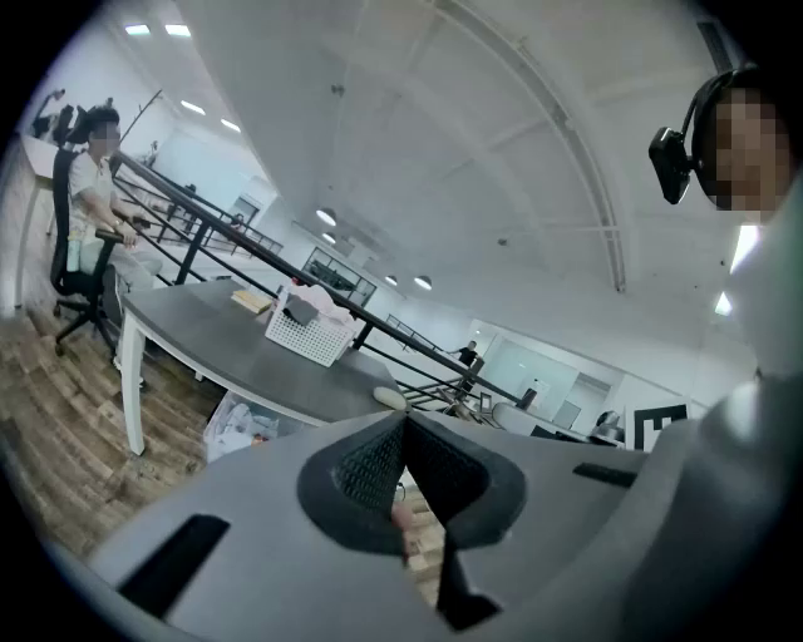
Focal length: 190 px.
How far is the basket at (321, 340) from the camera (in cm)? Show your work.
Actual size ≈ 32.5 cm
Edge pixels: (272, 316), (344, 350)
Size in pixels = √((344 - 272)² + (350 - 316)²) = 80 px
Depth = focal length × actual size / size in pixels = 190 × 32.5 / 80 = 77.2 cm
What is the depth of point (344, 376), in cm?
81.5
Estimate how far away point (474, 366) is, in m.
3.979
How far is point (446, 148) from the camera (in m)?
2.287
